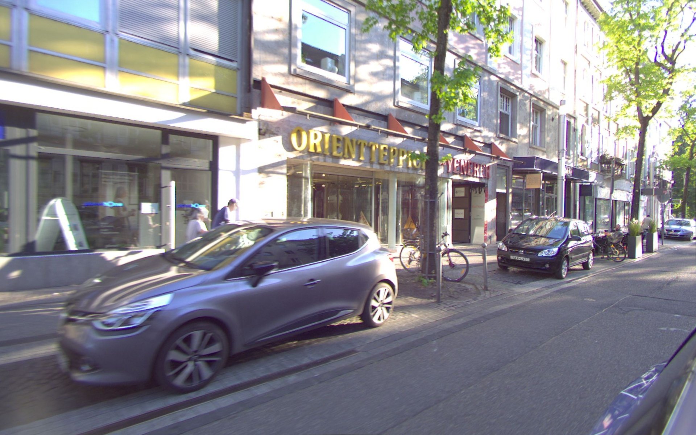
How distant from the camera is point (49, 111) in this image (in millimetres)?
6407

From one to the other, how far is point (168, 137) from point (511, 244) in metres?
9.21

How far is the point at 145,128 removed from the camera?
7.92m

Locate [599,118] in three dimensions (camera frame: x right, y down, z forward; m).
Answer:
(19.33, -6.90, 27.15)

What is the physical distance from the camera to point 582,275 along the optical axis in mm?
9310

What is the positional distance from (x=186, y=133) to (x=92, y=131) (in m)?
2.48

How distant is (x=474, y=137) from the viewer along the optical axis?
15517 mm

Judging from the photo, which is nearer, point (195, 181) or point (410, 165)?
point (195, 181)

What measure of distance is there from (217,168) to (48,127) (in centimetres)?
380

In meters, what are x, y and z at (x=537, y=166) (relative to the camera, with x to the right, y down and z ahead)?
(9.33, -2.16, 17.27)

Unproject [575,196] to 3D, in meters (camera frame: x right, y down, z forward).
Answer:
(15.20, -1.05, 23.57)

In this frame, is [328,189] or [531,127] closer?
[328,189]

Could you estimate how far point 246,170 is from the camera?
8.76 m

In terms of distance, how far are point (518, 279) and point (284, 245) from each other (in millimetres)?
6165

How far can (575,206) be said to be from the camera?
23582 millimetres

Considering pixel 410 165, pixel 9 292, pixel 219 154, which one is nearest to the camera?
pixel 9 292

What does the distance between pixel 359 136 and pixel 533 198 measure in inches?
565

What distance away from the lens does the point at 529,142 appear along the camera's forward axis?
19.0m

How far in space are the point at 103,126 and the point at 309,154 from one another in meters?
4.78

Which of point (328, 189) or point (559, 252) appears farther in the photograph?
point (328, 189)

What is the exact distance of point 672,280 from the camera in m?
8.44

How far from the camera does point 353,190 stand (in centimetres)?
1886

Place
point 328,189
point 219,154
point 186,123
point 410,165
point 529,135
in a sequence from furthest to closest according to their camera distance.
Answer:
point 529,135 → point 328,189 → point 410,165 → point 219,154 → point 186,123
